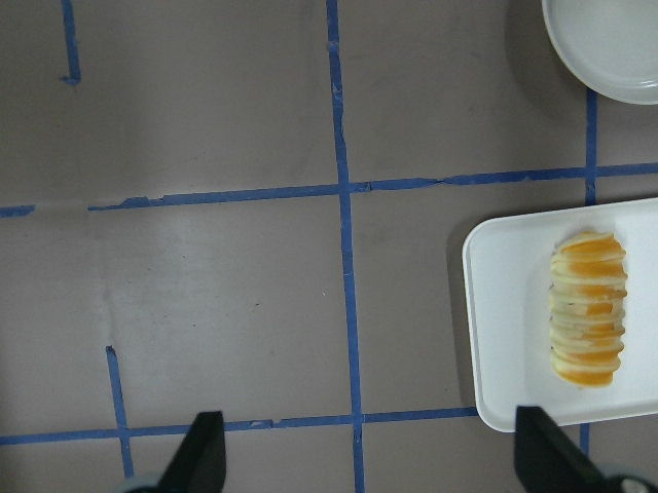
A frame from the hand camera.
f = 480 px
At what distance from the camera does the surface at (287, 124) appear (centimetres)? 45.5 cm.
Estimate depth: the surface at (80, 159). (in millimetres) 458 mm.
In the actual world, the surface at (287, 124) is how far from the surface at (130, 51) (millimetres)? 160 mm.
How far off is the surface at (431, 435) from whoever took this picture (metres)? 0.503 m.
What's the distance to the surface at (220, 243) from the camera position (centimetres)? 47.2 cm.
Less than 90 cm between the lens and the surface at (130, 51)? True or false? True.
